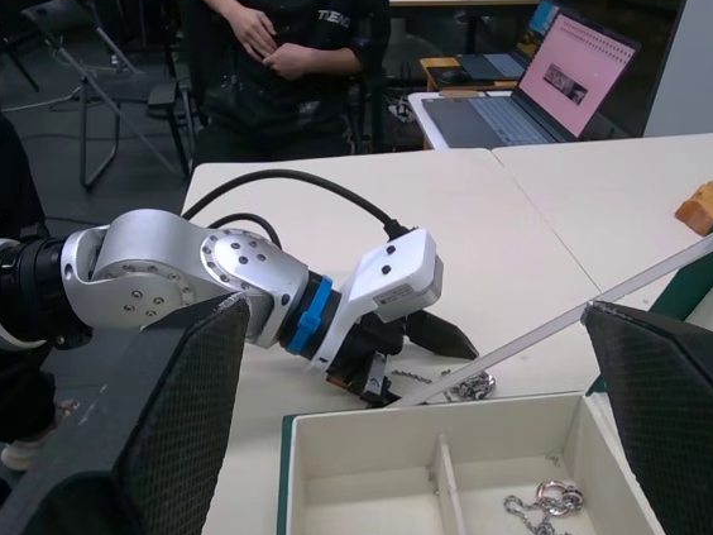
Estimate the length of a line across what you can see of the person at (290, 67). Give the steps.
Real size ≈ 49.7 cm
Edges: (190, 67), (381, 67)
Size in the image = 381 - 190 = 191 px
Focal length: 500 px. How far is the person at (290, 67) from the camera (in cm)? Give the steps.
Depth = focal length * real size / size in the image = 500 * 49.7 / 191 = 130.1 cm
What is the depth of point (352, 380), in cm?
30.5
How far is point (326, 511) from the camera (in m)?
0.278
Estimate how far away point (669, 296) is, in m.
0.234
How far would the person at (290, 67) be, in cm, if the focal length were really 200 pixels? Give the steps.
Depth = focal length * real size / size in the image = 200 * 49.7 / 191 = 52.0 cm
